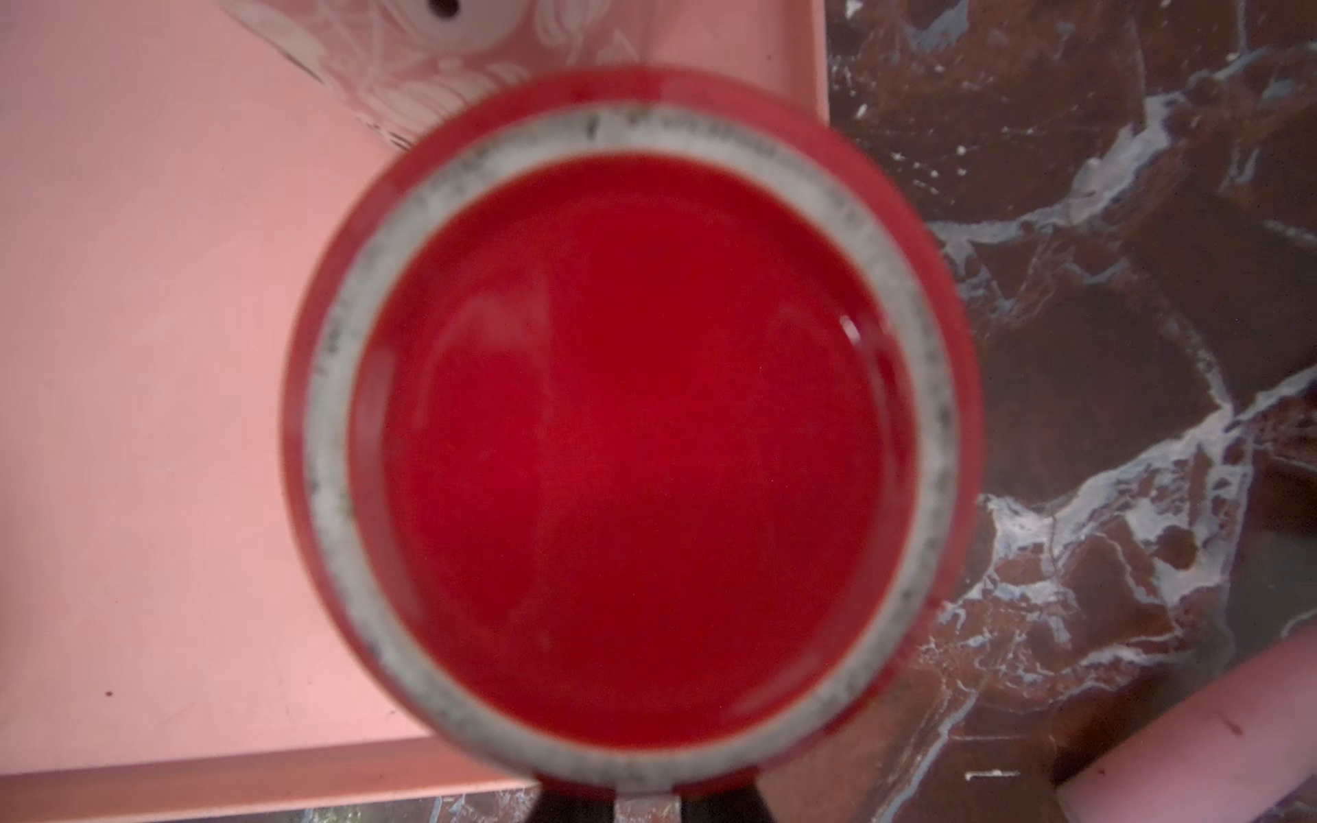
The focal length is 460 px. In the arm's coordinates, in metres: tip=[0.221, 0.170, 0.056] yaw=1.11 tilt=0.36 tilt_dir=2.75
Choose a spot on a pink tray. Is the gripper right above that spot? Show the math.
Pink tray: at (189, 698)
Going straight down, the gripper lands at: (650, 573)
Offset right in the image ≈ -0.147 m
Offset up in the image ≈ -0.041 m
Image right, in the arm's axes = (cos(yaw), sin(yaw)) = (cos(1.11), sin(1.11)) = (0.445, 0.896)
Image up, in the arm's axes = (-sin(yaw), cos(yaw)) = (-0.896, 0.445)
Move = offset right · image right + offset up · image up = -0.147 · (0.445, 0.896) + (-0.041) · (-0.896, 0.445) = (-0.029, -0.150) m
New position = tip + move = (0.221, 0.170) + (-0.029, -0.150) = (0.192, 0.020) m
Length of the move = √((-0.029)² + (-0.150)²) = 0.153 m
Lined up (within 0.02 m)? 0.153 ≥ 0.02, so no
